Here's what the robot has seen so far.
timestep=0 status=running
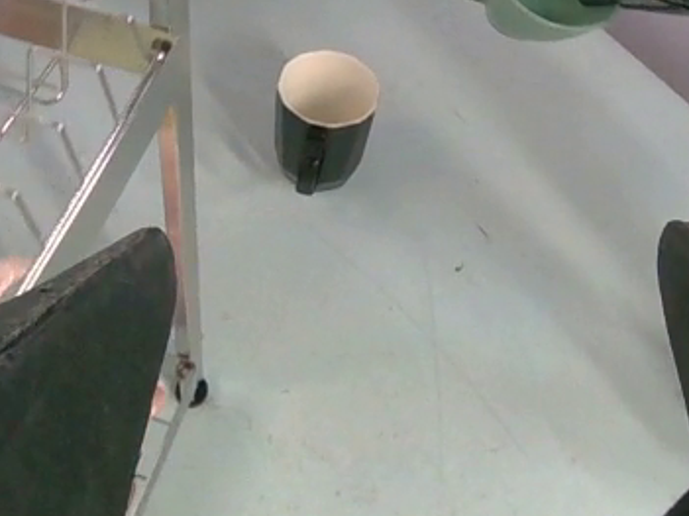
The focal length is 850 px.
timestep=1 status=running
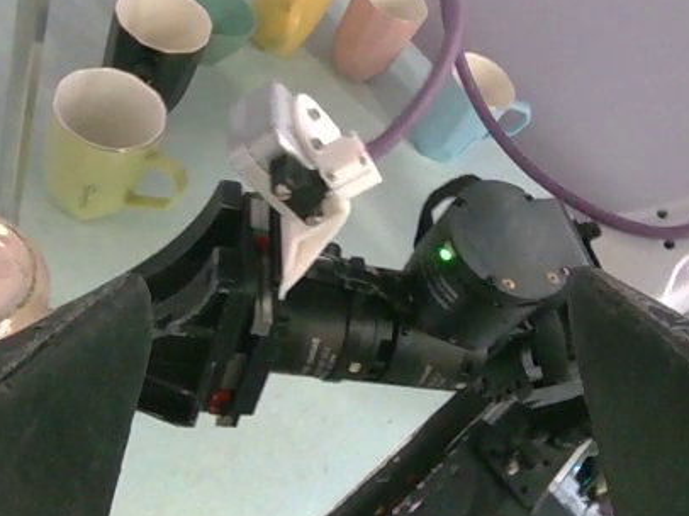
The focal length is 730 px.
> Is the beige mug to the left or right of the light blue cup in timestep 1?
left
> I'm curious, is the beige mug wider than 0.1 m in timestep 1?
no
